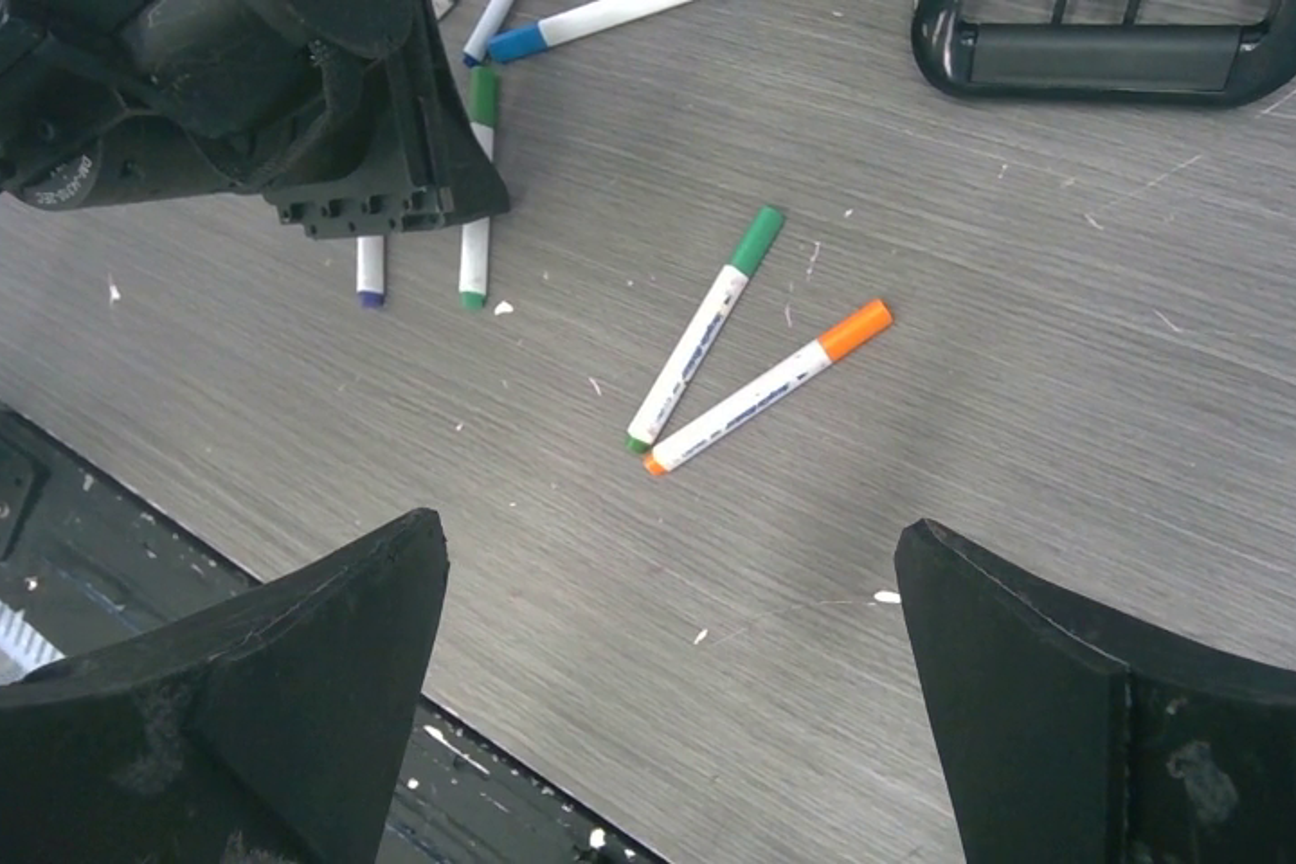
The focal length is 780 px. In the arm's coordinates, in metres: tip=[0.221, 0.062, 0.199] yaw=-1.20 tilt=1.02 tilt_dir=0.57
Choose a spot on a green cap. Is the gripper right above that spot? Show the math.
Green cap: at (764, 229)
Going straight down, the gripper lands at: (814, 535)
Error right in the picture ≈ -0.016 m
Error up in the picture ≈ 0.132 m
Picture right, in the arm's axes = (cos(yaw), sin(yaw)) = (cos(-1.20), sin(-1.20)) = (0.362, -0.932)
Picture up, in the arm's axes = (-sin(yaw), cos(yaw)) = (0.932, 0.362)
Move = error right × picture right + error up × picture up = -0.016 × (0.362, -0.932) + 0.132 × (0.932, 0.362) = (0.117, 0.063) m
New position = tip + move = (0.221, 0.062) + (0.117, 0.063) = (0.338, 0.125) m
Distance to move = √(0.117² + 0.063²) = 0.133 m
Lined up (within 0.02 m)? 0.133 ≥ 0.02, so no
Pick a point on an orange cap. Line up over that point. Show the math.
Orange cap: at (870, 319)
Going straight down, the gripper lands at: (814, 535)
Error right in the picture ≈ 0.027 m
Error up in the picture ≈ 0.088 m
Picture right, in the arm's axes = (cos(yaw), sin(yaw)) = (cos(-1.20), sin(-1.20)) = (0.362, -0.932)
Picture up, in the arm's axes = (-sin(yaw), cos(yaw)) = (0.932, 0.362)
Move = error right × picture right + error up × picture up = 0.027 × (0.362, -0.932) + 0.088 × (0.932, 0.362) = (0.092, 0.007) m
New position = tip + move = (0.221, 0.062) + (0.092, 0.007) = (0.313, 0.069) m
Distance to move = √(0.092² + 0.007²) = 0.092 m
Lined up already (within 0.02 m)? 0.092 ≥ 0.02, so no
